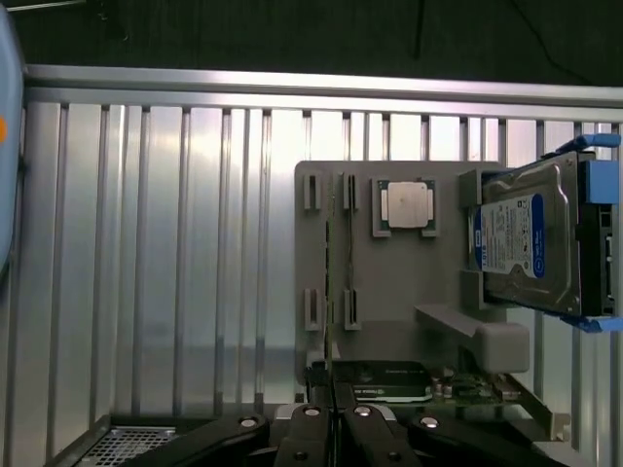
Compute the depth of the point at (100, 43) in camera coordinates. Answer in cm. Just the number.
122.3

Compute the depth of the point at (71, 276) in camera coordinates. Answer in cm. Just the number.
36.8

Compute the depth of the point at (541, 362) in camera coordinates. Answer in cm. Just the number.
38.5

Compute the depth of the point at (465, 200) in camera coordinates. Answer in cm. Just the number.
36.2

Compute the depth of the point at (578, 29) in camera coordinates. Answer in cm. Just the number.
131.4

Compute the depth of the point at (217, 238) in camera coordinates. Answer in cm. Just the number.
37.5

